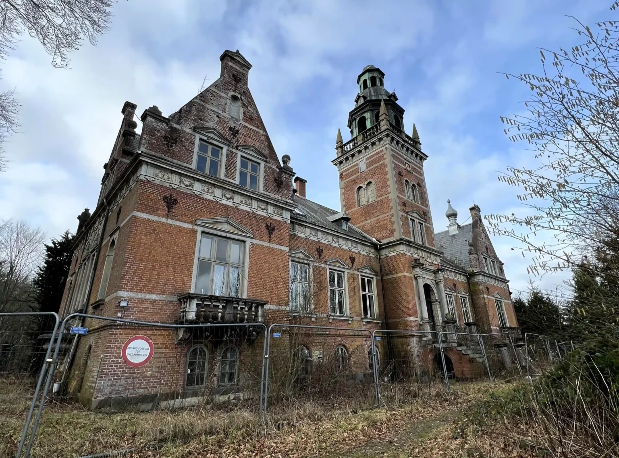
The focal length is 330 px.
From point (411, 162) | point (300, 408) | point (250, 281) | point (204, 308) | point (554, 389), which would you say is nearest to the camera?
point (554, 389)

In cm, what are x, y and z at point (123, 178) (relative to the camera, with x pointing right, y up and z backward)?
(-733, 199, -1293)

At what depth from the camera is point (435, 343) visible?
744 inches

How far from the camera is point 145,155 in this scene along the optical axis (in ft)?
38.2

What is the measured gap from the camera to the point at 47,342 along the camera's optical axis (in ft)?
49.8

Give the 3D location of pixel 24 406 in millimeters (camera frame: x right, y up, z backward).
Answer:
(-7254, -4513, -8375)

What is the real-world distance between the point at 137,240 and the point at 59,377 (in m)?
6.52

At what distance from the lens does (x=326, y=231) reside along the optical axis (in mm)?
18562

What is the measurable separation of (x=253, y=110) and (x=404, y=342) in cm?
1495

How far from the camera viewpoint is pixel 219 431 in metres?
6.43

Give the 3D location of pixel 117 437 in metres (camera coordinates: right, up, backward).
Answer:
(-3.60, -3.90, -6.15)

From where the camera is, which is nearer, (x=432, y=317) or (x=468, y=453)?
(x=468, y=453)

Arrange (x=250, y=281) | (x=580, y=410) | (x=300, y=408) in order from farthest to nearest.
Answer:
(x=250, y=281), (x=300, y=408), (x=580, y=410)

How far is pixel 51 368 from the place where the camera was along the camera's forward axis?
199 inches

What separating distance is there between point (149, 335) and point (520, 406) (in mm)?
9697

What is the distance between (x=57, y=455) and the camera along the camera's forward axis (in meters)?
5.18

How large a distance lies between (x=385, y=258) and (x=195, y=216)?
13.0 meters

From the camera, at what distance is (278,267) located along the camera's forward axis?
47.0 feet

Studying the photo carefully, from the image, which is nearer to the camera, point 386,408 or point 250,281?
point 386,408

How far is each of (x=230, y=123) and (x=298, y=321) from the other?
922 cm

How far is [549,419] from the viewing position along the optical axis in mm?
4648

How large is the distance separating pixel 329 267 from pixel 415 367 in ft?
22.4

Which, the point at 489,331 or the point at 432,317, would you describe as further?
the point at 489,331
